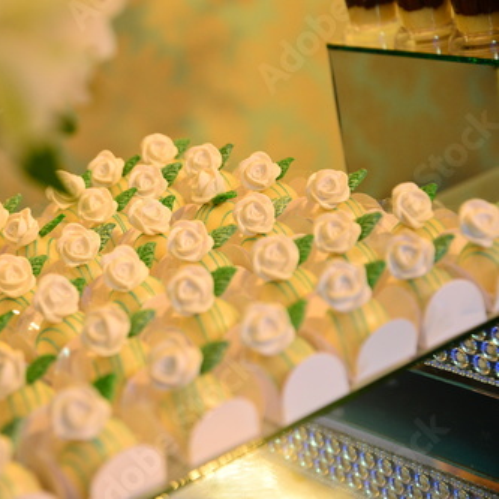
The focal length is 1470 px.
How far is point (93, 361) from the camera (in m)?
0.52
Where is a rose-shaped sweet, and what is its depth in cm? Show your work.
Location: (78, 414)
Edge pixels: (51, 423), (108, 403)
Span in the image = sqrt((108 - 51)^2 + (423 - 403)^2) = 60 px
Actual span ≈ 1.9 cm
Distance from the camera = focal length * actual span / span in the image = 1470 * 1.9 / 60 = 46.5 cm
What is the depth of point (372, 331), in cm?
50.4
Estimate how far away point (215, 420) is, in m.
0.47
